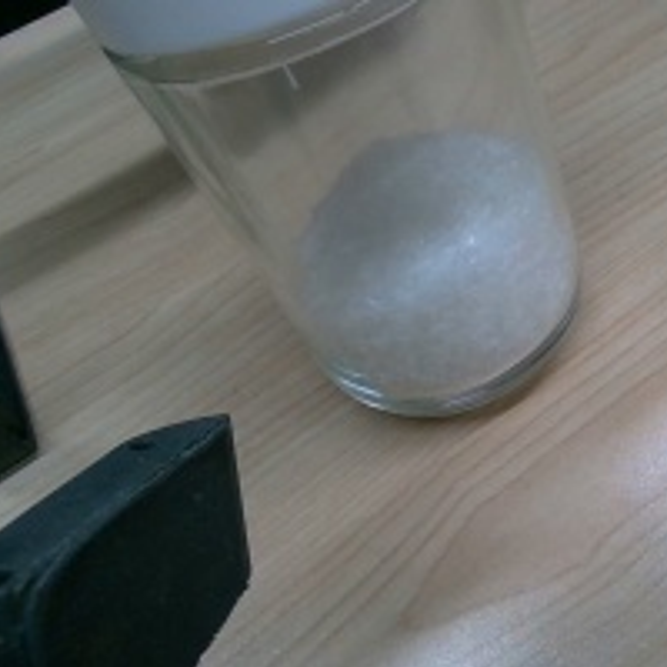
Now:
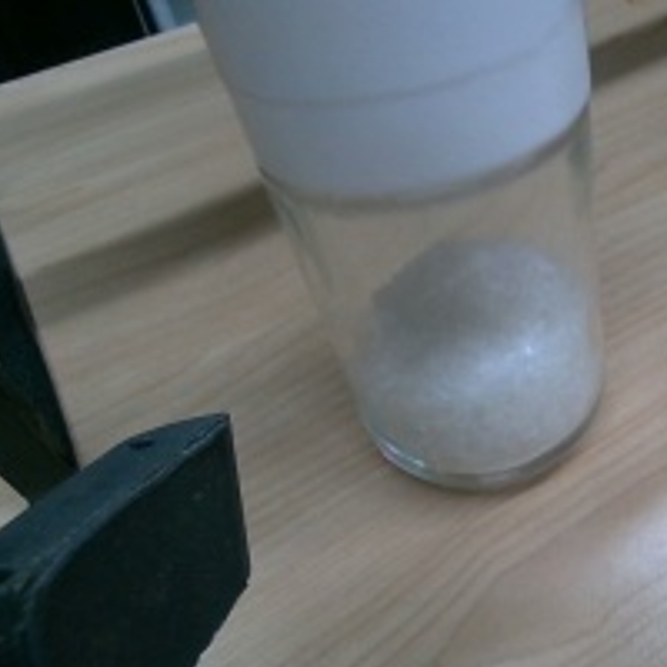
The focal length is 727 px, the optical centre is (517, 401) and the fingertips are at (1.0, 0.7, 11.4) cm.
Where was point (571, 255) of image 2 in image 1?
[522, 129]
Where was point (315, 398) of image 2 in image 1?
[274, 336]
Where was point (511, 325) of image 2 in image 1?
[454, 216]
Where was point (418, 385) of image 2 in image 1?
[350, 298]
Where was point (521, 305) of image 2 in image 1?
[466, 192]
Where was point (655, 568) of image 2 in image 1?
[653, 485]
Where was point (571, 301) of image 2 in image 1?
[525, 180]
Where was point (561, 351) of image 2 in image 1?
[514, 239]
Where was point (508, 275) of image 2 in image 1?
[453, 163]
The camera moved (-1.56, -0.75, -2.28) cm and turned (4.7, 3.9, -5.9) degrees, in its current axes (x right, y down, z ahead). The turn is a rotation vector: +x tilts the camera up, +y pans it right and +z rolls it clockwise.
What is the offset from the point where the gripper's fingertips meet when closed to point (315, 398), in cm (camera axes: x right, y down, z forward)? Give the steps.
In image 1: (274, 336)
Lens distortion: small
Without the rotation = (274, 336) rotated by (-4.7, -3.9, 5.9) degrees = (224, 367)
Shift in x = 224 - 315 = -91 px
Pixels from centre = 224 - 517 = -293 px
Depth = (focal length · move right - pixels from centre · move ahead) / shift = (727 · (-1.56) - (-293) · (-2.28)) / (-91) = (-1134.12 - 668.04) / (-91) = -1802.16 / (-91) = 19.8 cm
Right of the camera = (x - centre x) · depth / focal length = (315 - 517) · 19.8 / 727 = -5.5 cm
Down from the camera = (y - centre y) · depth / focal length = (398 - 401) · 19.8 / 727 = -0.1 cm
From the fingertips = (right, down, depth) - fingertips = (-5.5, -0.1, 19.8) - (1.0, 0.7, 11.4) = (-6.5, -0.8, 8.4) cm
Between the fingers? no
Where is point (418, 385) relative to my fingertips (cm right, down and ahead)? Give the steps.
In image 1: (350, 298)
Lens distortion: small
Without the rotation = (350, 298) rotated by (-4.7, -3.9, 5.9) degrees = (307, 338)
Shift in x = 307 - 418 = -111 px
Pixels from centre = 307 - 517 = -210 px
Depth = (focal length · move right - pixels from centre · move ahead) / shift = (727 · (-1.56) - (-210) · (-2.28)) / (-111) = (-1134.12 - 478.8) / (-111) = -1612.92 / (-111) = 14.5 cm
Right of the camera = (x - centre x) · depth / focal length = (418 - 517) · 14.5 / 727 = -2.0 cm
Down from the camera = (y - centre y) · depth / focal length = (385 - 401) · 14.5 / 727 = -0.3 cm
From the fingertips = (right, down, depth) - fingertips = (-2.0, -0.3, 14.5) - (1.0, 0.7, 11.4) = (-3.0, -1.0, 3.1) cm
Between the fingers? no
